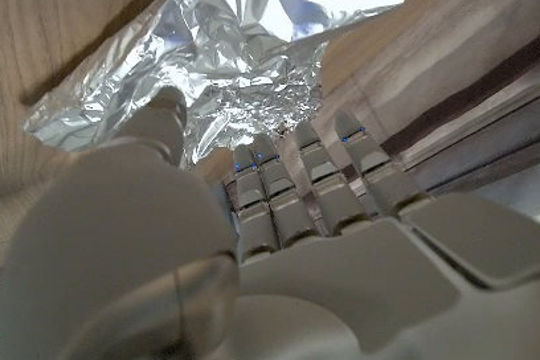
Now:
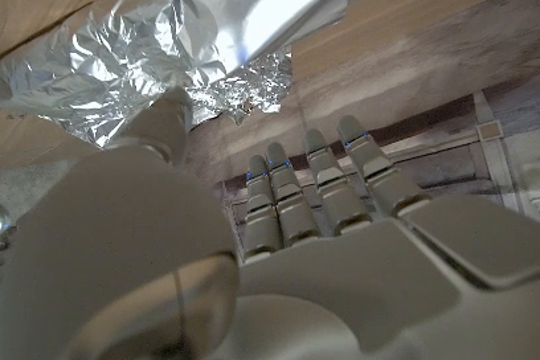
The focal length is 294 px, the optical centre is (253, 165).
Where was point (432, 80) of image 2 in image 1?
[519, 9]
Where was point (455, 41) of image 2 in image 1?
out of view
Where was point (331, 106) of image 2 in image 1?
[399, 83]
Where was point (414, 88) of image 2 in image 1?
[498, 27]
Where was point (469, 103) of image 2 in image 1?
out of view
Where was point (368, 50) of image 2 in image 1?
[428, 10]
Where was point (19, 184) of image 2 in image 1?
hidden
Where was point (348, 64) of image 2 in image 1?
[408, 32]
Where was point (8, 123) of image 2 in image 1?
hidden
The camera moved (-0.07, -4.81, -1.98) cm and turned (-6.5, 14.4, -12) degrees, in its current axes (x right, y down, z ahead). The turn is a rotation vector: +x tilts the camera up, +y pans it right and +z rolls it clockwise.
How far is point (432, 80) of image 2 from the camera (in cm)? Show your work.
Match in image 1: (519, 9)
Lens distortion: small, but non-square pixels can throw off triangulation
Estimated depth ≈ 49.9 cm
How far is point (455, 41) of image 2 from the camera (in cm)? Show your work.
Match in image 1: out of view, so can't triangulate
Estimated depth ≈ 47.5 cm
